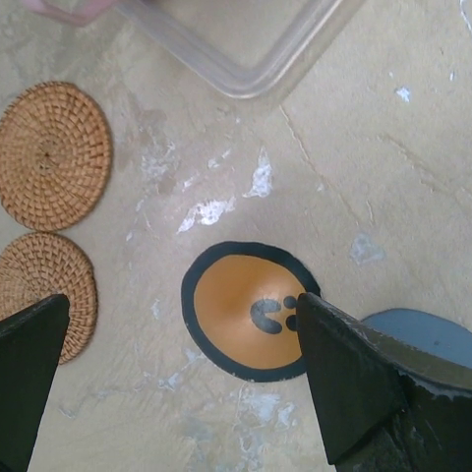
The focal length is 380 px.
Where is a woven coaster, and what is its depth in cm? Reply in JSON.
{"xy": [52, 143], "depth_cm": 27.5}
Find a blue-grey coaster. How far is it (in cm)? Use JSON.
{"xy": [435, 334], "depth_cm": 19.6}
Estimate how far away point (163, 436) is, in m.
0.253
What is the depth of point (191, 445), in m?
0.246
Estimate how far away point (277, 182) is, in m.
0.225
